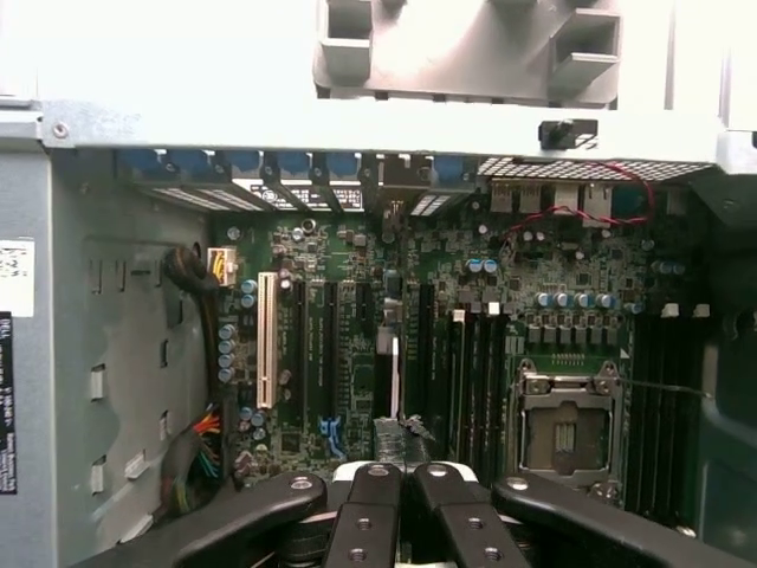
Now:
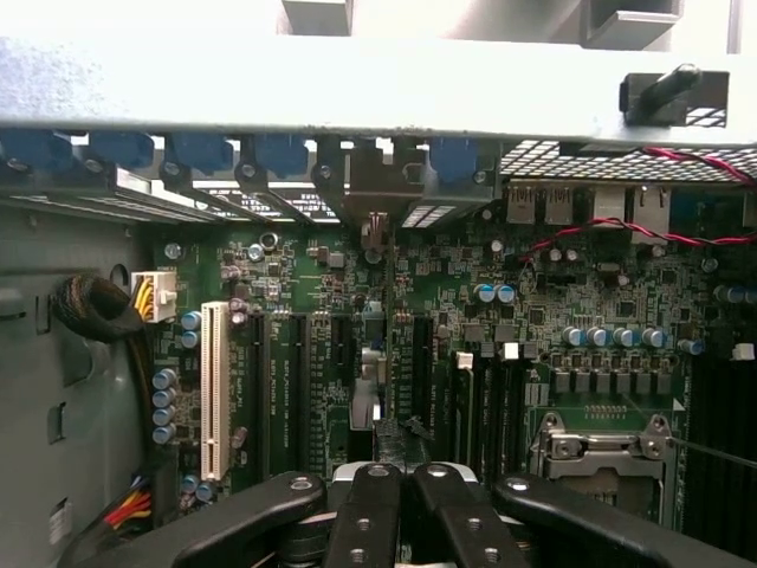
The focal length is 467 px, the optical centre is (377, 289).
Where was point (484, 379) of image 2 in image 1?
[473, 331]
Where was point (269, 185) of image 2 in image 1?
[329, 183]
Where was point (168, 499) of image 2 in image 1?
[230, 425]
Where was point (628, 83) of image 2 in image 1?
[542, 126]
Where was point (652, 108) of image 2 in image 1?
[556, 139]
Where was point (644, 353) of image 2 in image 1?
[597, 313]
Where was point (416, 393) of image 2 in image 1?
[421, 343]
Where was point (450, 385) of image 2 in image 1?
[447, 337]
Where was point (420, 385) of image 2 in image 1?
[424, 336]
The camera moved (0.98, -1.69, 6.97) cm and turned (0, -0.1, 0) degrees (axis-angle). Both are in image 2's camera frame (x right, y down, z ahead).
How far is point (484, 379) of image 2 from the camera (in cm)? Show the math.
In image 1: (473, 331)
Lens distortion: small
With the camera's turn undone = (473, 331) rotated by (0, 0.1, 0) degrees = (474, 331)
Disparity in y = 331 - 379 = -48 px
Pixels from centre = 331 - 289 = 42 px
Depth = (focal length × move down - pixels from centre × move ahead) / disparity = (467 × (-1.69) - 42 × 6.97) / (-48) = (-789.23 - 292.74) / (-48) = -1081.97 / (-48) = 22.5 cm
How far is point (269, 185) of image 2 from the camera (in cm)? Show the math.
In image 1: (329, 183)
Lens distortion: small
With the camera's turn undone = (329, 183) rotated by (0, 0.1, 0) degrees = (330, 183)
Disparity in x = 330 - 269 = 61 px
Pixels from centre = 330 - 377 = -47 px
Depth = (focal length × move right - pixels from centre × move ahead) / disparity = (467 × 0.98 - (-47) × 6.97) / 61 = (457.66 - (-327.59)) / 61 = 785.25 / 61 = 12.9 cm
